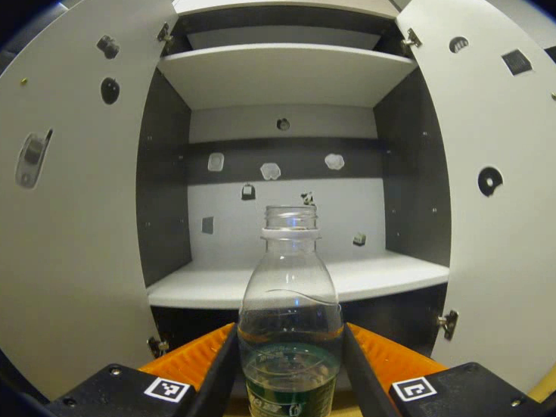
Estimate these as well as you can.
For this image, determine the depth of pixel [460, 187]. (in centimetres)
Approximately 27.8 centimetres.
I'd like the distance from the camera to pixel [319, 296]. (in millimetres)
Close to 110 millimetres.
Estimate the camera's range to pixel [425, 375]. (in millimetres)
Roughly 58 millimetres from the viewpoint.
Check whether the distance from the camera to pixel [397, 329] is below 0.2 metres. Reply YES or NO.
NO
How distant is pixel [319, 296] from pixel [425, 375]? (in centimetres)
Just about 6.8 centimetres.
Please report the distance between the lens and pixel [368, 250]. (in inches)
The camera is 22.5 inches from pixel [368, 250].
